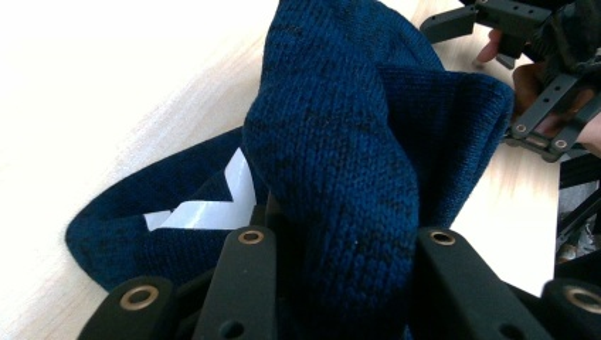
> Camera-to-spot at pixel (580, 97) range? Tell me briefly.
About 194 millimeters from the camera.
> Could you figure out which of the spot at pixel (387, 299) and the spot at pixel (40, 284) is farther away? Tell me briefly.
Looks like the spot at pixel (40, 284).
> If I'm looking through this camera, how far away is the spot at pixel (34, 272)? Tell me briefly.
I'd estimate 122 millimeters.
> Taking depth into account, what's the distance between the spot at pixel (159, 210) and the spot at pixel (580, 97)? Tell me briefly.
Best guess: 256 millimeters.
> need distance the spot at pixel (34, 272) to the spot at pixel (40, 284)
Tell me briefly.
I get 5 millimeters.
